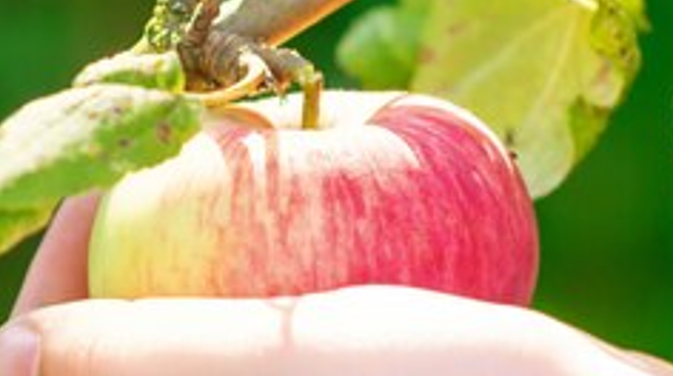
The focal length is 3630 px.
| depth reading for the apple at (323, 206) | 58 centimetres |
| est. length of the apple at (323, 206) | 7 centimetres |
